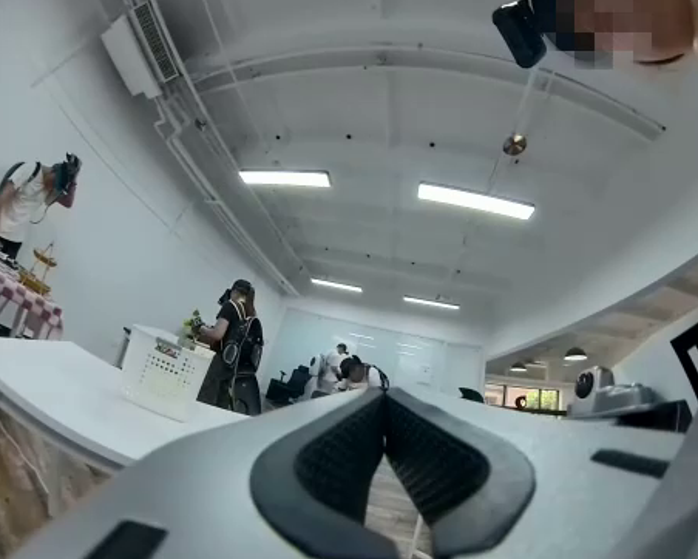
<question>What's the extra depth of the point at (274, 230) beyond the point at (274, 110)?
A) 2.58 m
B) 4.40 m</question>
<answer>A</answer>
<question>What's the extra depth of the point at (184, 241) beyond the point at (573, 266)?
A) 0.87 m
B) 1.55 m</question>
<answer>A</answer>
<question>If you measured straight from the point at (362, 159) to the point at (570, 232) with a ruler, what would you get?
A) 3.51 m
B) 5.72 m
C) 9.30 m
D) 15.15 m</question>
<answer>A</answer>
<question>Depth of the point at (362, 159) from the viewer?
A) 3.04 m
B) 6.23 m
C) 12.81 m</question>
<answer>A</answer>
